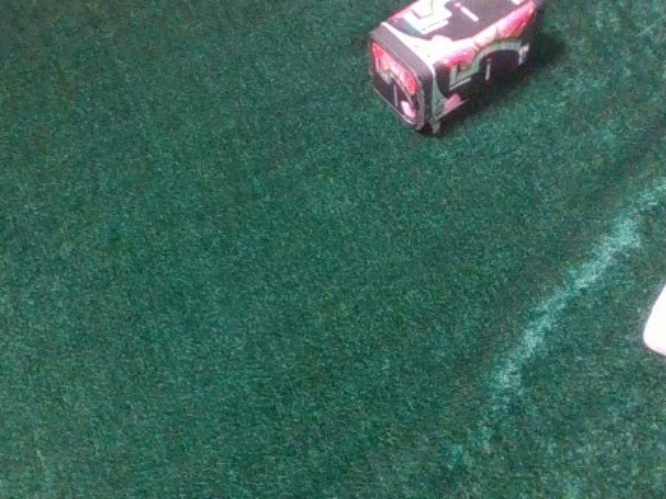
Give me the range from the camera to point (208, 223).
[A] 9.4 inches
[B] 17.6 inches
[B]
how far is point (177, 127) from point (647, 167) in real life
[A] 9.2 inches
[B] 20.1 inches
[A]
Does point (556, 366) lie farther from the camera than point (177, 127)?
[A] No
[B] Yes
[A]
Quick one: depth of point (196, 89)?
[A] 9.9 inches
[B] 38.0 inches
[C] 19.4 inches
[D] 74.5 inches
[C]
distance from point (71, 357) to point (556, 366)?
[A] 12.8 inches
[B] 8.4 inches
[B]
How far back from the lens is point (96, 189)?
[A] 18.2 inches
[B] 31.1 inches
[A]
